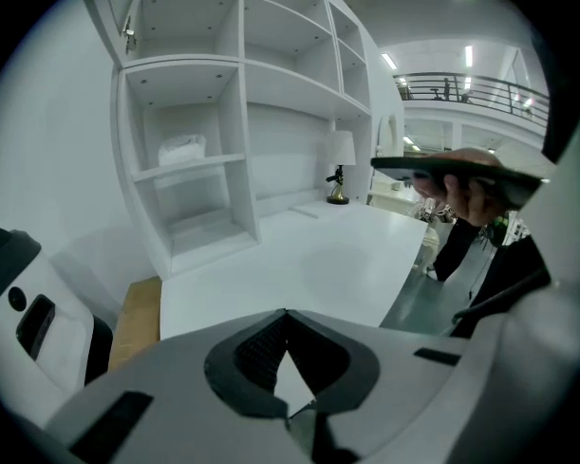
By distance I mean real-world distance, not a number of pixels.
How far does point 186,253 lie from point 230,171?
31.9 cm

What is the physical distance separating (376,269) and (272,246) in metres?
0.30

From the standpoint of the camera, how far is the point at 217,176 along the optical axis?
537mm

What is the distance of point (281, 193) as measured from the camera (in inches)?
30.41

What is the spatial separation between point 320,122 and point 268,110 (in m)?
0.37

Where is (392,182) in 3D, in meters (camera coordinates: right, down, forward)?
(1.168, -0.567, 1.398)

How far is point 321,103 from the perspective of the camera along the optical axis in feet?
1.79

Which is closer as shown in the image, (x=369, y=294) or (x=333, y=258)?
(x=369, y=294)

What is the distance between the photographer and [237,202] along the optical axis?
1.639 feet

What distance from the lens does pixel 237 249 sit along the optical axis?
0.42m

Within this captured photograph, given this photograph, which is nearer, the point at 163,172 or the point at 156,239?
the point at 163,172

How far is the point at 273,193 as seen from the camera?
2.436 ft

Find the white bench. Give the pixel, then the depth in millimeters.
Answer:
(306,259), 377 millimeters

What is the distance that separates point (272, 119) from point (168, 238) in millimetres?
692

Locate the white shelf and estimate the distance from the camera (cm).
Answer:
(238,136), 33.7 cm

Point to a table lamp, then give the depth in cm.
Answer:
(340,147), 69.2 cm

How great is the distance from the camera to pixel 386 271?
31.1cm

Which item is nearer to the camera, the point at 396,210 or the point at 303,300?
the point at 303,300

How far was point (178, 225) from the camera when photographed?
483 millimetres

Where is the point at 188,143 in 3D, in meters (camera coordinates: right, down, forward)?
(-0.229, -0.204, 0.255)
